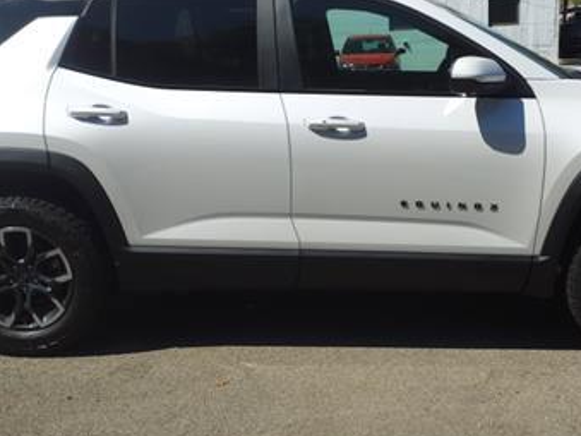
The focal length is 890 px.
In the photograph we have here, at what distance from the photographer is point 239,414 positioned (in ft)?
12.3

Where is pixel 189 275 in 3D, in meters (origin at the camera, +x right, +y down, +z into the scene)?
(-0.48, 0.27, 4.26)

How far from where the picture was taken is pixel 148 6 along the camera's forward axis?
4.23 meters

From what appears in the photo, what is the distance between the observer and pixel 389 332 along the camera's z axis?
457 cm

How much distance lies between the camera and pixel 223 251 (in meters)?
4.17

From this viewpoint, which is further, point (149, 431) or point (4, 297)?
point (4, 297)

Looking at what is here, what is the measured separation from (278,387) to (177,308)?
1363 mm

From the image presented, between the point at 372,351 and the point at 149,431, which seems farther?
the point at 372,351

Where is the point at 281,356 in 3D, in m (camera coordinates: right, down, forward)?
(-0.04, 0.67, 4.33)

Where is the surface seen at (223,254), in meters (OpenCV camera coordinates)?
(-0.31, 0.17, 4.18)

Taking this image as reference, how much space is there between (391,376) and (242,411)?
2.34 feet

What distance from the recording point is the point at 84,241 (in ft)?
13.9

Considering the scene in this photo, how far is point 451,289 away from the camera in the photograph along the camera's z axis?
409cm

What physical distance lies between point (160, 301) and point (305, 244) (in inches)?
59.9

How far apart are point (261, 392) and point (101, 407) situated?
2.24ft

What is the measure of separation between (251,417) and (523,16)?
23100mm

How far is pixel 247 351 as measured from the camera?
4.42 meters

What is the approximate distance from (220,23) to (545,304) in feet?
7.77

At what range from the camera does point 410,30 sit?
13.5 ft

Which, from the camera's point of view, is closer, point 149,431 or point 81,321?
point 149,431

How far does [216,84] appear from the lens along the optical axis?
13.5 ft
